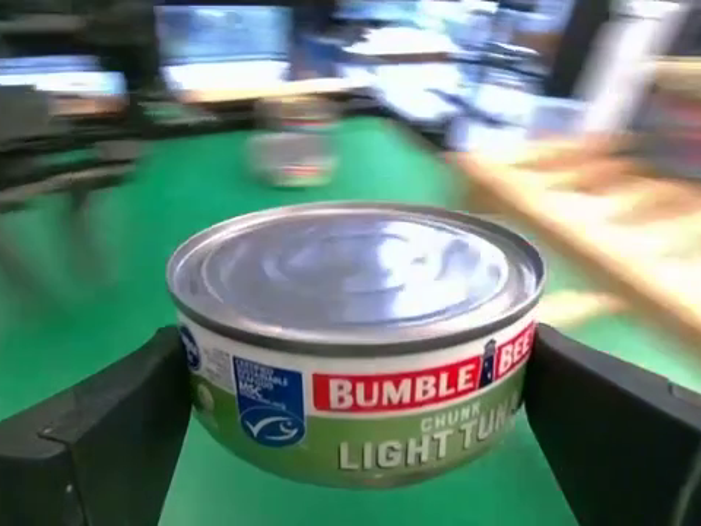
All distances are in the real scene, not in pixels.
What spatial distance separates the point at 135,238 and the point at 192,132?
25.5cm

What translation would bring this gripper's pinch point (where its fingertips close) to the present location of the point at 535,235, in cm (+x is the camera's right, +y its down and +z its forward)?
(8.5, -3.2, 12.2)

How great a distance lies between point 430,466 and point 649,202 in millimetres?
219

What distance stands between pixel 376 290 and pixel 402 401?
0.072ft

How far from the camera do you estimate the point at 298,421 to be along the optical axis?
8.0cm

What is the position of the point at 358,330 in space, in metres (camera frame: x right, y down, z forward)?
(0.001, 0.011, 0.077)

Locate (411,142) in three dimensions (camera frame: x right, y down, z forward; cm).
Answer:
(8.8, -17.8, 70.8)

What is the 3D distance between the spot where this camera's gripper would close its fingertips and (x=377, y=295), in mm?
24

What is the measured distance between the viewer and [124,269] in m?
0.405

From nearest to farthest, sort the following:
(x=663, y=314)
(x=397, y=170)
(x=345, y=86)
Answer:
(x=663, y=314)
(x=397, y=170)
(x=345, y=86)

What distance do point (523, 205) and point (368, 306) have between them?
0.173 metres

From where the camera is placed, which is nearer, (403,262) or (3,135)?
(403,262)

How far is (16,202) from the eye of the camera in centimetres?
30.1

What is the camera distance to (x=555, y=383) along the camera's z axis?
9.1cm

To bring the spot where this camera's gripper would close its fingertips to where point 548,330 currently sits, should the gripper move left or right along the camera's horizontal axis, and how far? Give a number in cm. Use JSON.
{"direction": "right", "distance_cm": 4.0}

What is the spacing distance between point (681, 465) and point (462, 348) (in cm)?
3.1

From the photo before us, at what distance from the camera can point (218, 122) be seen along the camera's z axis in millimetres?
648

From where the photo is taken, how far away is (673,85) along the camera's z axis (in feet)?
0.821

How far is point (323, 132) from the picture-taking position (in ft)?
1.993

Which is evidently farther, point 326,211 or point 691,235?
point 691,235

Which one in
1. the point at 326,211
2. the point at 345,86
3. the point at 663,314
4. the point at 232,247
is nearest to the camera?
the point at 232,247

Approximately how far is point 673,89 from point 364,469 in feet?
0.848

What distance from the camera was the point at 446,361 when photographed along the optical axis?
78 millimetres

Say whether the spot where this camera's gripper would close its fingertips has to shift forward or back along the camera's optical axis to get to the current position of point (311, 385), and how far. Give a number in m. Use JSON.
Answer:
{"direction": "back", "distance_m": 0.033}

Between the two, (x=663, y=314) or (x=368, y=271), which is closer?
(x=368, y=271)

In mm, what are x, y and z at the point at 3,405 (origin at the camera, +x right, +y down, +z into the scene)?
(-226, 93, 287)

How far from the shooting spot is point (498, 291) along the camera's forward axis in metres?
0.090
